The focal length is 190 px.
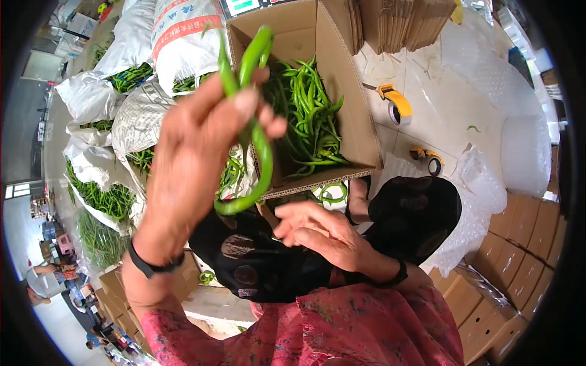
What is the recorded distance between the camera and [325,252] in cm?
19.8

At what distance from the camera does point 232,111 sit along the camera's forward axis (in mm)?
120

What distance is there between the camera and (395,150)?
617 mm

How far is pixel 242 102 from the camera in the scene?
122 mm

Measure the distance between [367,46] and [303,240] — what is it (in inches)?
31.32

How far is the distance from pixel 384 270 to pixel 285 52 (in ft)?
1.766

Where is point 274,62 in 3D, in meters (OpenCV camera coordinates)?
(-0.037, -0.336, 0.505)

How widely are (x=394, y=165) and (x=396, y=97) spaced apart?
245mm

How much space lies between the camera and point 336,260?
19.6cm

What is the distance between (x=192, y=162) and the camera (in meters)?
0.105

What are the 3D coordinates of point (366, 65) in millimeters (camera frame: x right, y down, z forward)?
(322, -430, 615)

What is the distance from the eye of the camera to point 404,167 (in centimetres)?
57.9

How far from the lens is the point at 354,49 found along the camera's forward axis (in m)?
0.575

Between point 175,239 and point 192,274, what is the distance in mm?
844

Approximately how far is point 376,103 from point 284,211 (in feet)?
2.025

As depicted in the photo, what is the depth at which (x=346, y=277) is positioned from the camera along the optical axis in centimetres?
31.5

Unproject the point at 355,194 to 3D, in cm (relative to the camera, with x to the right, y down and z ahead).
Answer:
(23.0, 7.3, 59.7)
